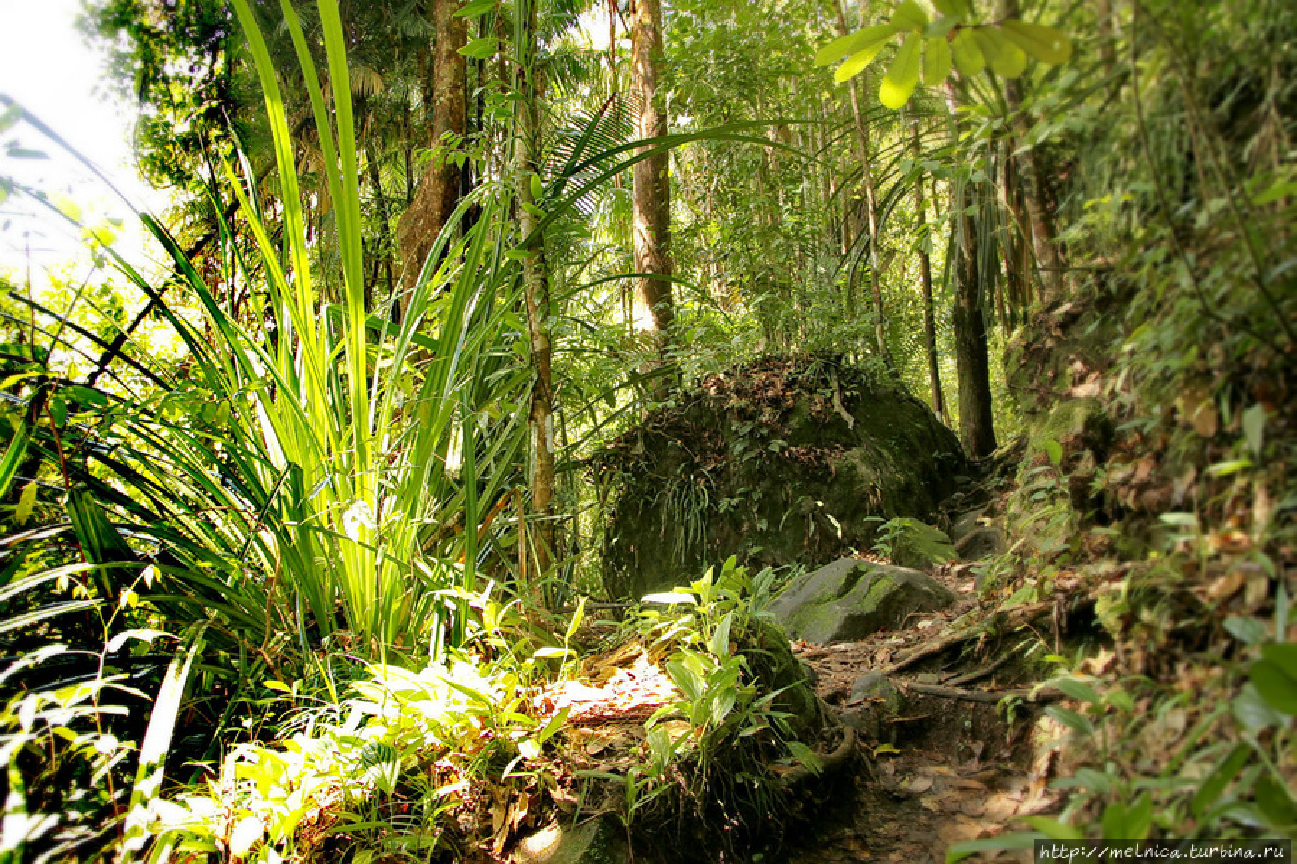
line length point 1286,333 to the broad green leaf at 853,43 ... 3.7 feet.
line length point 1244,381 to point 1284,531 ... 1.0 feet.
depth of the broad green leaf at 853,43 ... 6.3 feet.
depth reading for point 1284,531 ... 4.9 feet.
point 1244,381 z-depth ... 5.1 feet.
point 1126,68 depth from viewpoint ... 5.4 feet.
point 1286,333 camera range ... 4.9 feet.
